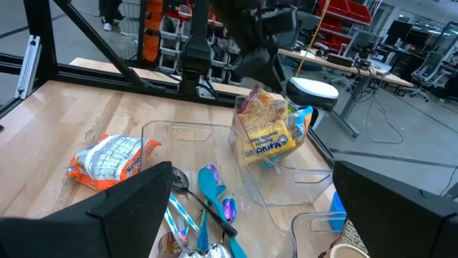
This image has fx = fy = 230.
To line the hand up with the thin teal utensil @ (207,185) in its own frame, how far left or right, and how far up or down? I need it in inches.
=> left: 1.9 inches, then down: 6.9 inches
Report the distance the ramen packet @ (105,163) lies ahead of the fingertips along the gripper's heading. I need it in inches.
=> roughly 8.8 inches
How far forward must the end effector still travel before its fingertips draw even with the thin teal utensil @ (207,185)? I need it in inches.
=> roughly 9.9 inches
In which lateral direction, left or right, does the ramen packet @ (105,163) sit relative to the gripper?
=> left
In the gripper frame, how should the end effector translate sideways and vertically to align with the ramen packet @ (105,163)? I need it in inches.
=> left: 8.0 inches, then down: 4.6 inches
